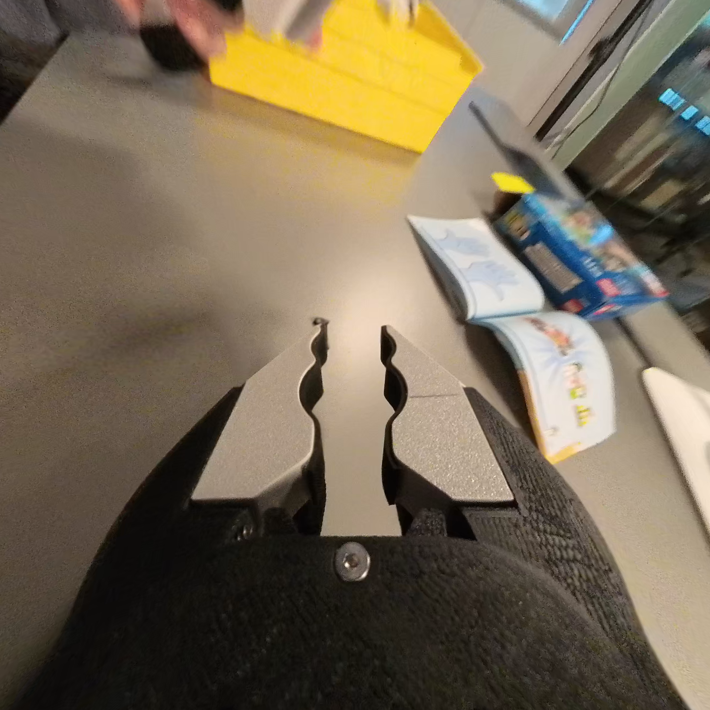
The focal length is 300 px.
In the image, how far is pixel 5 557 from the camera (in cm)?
10.6

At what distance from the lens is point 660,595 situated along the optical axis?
0.635 feet

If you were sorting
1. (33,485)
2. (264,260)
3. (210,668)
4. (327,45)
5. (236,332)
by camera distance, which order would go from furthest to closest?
(327,45), (264,260), (236,332), (33,485), (210,668)

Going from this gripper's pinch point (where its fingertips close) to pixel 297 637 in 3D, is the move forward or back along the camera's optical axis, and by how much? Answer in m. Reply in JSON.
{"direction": "back", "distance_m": 0.111}

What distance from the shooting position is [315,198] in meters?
0.276

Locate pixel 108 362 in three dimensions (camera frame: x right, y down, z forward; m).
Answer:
(-0.123, 0.004, 0.148)

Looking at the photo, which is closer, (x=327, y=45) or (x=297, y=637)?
(x=297, y=637)

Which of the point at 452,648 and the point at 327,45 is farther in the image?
the point at 327,45

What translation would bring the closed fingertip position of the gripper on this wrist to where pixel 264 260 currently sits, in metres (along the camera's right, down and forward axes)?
(-0.066, -0.055, 0.063)

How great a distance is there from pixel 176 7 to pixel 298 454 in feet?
0.830

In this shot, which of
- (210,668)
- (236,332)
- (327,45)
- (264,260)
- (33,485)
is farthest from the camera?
(327,45)

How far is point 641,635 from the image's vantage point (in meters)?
0.045

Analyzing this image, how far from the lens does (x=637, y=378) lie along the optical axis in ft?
1.046

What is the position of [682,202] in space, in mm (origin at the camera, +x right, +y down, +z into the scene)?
(3255, -1514, 2964)

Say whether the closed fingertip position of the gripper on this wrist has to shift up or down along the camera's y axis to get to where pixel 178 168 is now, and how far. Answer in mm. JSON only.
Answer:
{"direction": "up", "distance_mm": 132}

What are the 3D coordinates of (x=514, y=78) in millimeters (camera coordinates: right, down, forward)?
(1378, -2388, 2573)

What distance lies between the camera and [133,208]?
0.198 m

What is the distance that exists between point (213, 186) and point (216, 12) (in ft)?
0.318

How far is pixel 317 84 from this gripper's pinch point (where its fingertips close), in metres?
0.327

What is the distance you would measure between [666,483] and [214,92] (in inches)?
21.78

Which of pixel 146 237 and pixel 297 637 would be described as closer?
pixel 297 637

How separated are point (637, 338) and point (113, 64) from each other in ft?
2.028

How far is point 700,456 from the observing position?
281 mm

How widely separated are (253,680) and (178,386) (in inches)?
5.57

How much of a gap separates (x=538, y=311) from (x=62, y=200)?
40.1cm

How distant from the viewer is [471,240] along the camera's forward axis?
0.319 meters

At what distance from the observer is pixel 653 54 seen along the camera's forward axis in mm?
2294
